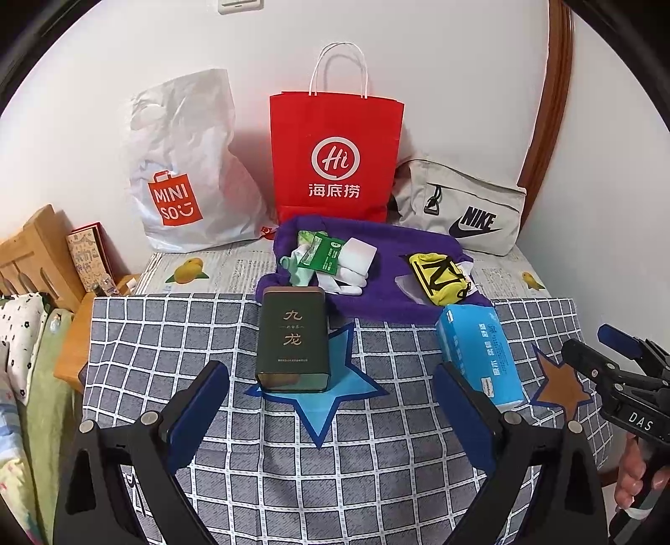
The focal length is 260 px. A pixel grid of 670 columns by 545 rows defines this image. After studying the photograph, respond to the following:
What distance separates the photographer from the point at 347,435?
0.261 meters

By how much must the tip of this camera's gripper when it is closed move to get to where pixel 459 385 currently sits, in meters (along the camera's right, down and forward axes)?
(0.051, 0.002, -0.043)

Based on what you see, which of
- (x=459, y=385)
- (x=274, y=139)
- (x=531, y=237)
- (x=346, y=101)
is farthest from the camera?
(x=531, y=237)

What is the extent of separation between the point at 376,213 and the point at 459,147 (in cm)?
31.6

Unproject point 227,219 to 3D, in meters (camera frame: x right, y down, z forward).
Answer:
(-0.180, -0.125, 0.412)

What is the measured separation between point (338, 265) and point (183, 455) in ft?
1.152

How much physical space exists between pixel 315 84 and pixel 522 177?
65.3 cm

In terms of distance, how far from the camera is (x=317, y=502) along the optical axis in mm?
205

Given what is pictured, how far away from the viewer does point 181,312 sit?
0.339m

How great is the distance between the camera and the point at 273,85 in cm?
39.1

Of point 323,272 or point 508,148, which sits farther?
point 508,148

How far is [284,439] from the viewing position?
0.828 feet

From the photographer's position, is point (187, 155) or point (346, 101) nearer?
point (187, 155)

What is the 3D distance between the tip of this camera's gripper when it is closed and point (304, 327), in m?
0.160

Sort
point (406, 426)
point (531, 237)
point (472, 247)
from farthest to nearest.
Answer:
point (531, 237)
point (472, 247)
point (406, 426)

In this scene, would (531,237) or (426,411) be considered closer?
(426,411)

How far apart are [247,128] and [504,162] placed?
0.691 metres

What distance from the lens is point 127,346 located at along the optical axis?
30.0 cm

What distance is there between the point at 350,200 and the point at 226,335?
33.4 cm

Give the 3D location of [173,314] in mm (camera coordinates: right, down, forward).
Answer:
(-238, 35, 336)

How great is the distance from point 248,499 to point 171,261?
1.408 ft

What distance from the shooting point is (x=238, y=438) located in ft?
0.797

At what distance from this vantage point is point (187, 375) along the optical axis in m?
0.290

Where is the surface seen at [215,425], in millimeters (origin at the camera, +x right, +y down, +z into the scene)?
(-135, 157, 250)

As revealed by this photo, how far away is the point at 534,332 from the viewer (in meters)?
0.371

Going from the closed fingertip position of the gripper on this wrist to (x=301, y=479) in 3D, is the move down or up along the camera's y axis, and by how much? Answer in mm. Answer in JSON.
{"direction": "down", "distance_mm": 167}

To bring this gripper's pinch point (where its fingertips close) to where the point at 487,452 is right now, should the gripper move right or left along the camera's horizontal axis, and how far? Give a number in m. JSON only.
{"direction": "right", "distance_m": 0.049}
